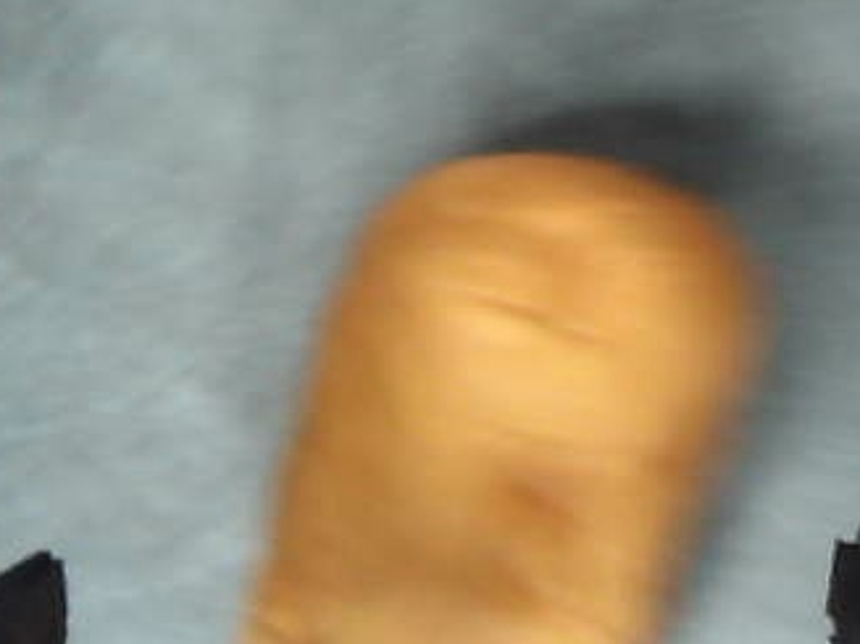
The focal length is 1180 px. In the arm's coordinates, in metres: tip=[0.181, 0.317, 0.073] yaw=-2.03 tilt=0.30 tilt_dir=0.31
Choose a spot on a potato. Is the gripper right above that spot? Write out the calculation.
Potato: at (535, 366)
Going straight down, the gripper lands at: (456, 588)
Gap right in the picture ≈ 0.008 m
Gap up in the picture ≈ 0.024 m
Picture right, in the arm's axes = (cos(yaw), sin(yaw)) = (cos(-2.03), sin(-2.03)) = (-0.443, -0.896)
Picture up, in the arm's axes = (-sin(yaw), cos(yaw)) = (0.896, -0.443)
Move = gap right × picture right + gap up × picture up = 0.008 × (-0.443, -0.896) + 0.024 × (0.896, -0.443) = (0.018, -0.018) m
New position = tip + move = (0.181, 0.317) + (0.018, -0.018) = (0.199, 0.299) m
Length of the move = √(0.018² + (-0.018)²) = 0.025 m
Lined up (within 0.02 m)? 0.025 ≥ 0.02, so no
